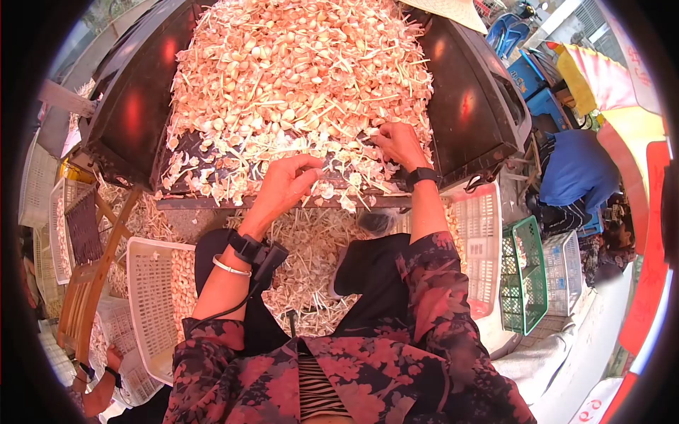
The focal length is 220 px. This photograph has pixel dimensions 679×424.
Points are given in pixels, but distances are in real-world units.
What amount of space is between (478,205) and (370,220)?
0.42 meters

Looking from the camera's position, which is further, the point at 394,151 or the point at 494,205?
the point at 494,205

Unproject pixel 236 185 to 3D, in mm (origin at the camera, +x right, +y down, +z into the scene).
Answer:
(-203, -55, 352)

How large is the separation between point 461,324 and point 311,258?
1.772 ft

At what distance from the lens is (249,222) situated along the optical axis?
0.923ft

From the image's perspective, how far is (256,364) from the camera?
220mm

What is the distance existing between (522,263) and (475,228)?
0.54m

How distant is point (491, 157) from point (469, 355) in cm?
29.6

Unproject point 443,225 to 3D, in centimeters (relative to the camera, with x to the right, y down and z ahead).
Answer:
(15.2, 1.5, 33.1)

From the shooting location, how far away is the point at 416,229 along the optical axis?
1.140ft

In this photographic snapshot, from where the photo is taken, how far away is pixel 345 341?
27.3 centimetres

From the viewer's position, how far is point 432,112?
1.466ft

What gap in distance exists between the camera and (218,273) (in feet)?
0.86

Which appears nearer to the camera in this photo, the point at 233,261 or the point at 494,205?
the point at 233,261

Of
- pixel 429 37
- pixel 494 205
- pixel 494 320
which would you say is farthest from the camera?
pixel 494 320

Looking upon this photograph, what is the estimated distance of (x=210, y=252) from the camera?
0.935ft

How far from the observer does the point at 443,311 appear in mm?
252

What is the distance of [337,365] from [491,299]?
24.71 inches

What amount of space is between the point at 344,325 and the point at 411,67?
584mm

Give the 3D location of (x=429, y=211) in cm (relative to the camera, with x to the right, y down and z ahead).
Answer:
(12.9, -0.7, 33.8)

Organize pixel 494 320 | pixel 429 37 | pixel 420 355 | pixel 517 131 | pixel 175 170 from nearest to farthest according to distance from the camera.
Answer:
pixel 420 355, pixel 517 131, pixel 175 170, pixel 429 37, pixel 494 320

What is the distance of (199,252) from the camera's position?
299mm

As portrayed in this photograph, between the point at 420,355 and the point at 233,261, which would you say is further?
the point at 233,261
